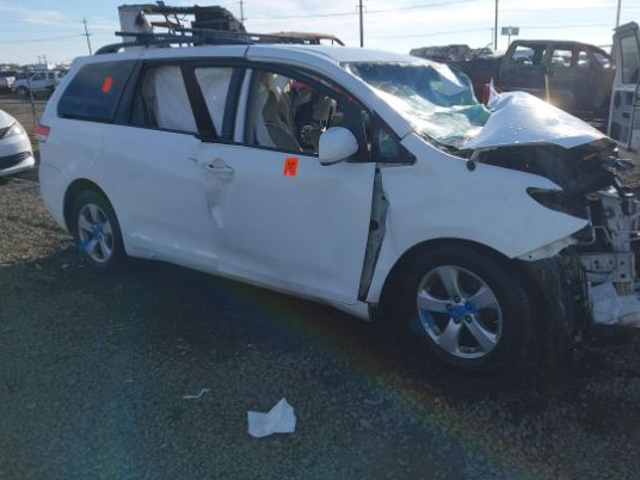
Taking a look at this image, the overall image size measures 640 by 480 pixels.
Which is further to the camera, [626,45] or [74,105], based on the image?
[626,45]

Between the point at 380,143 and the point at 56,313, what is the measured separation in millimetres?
2744

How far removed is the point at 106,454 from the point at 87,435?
0.70 ft

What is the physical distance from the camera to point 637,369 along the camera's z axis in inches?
132

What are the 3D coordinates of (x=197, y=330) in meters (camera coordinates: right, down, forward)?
(-0.83, 0.61, 4.04)

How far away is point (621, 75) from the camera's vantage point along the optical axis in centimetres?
779

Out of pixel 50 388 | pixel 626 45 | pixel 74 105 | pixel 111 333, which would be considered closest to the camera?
pixel 50 388

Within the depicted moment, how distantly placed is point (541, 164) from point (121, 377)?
2664mm

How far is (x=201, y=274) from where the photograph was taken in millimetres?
5059

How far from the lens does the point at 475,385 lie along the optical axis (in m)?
3.25

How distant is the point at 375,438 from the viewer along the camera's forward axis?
288 centimetres

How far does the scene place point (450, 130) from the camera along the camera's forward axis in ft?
11.3

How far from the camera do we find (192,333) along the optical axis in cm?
400

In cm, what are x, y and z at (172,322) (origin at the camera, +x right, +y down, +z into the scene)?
(-103, 58, 417)

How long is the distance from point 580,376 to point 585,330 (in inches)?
14.0

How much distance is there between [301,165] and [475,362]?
1.50m

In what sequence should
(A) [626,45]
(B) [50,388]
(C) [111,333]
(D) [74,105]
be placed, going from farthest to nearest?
1. (A) [626,45]
2. (D) [74,105]
3. (C) [111,333]
4. (B) [50,388]

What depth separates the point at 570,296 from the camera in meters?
3.04

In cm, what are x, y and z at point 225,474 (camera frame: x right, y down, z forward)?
(-42, 105, 268)

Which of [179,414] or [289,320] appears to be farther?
[289,320]

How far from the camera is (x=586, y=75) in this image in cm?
1204

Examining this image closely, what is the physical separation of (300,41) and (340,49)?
156 centimetres

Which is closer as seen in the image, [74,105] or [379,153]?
[379,153]
